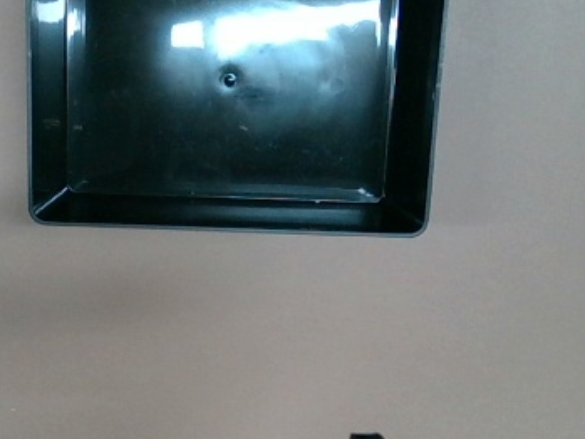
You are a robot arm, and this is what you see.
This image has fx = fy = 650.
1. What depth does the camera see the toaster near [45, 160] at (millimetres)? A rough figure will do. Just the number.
no toaster in this image
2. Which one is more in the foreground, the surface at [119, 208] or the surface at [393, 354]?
surface at [119, 208]
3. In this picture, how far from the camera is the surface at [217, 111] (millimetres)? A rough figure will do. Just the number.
599
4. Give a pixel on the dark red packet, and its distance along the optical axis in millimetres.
not in view
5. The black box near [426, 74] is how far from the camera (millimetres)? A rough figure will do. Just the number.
548
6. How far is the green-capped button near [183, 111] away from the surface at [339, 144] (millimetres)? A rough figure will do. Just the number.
not in frame
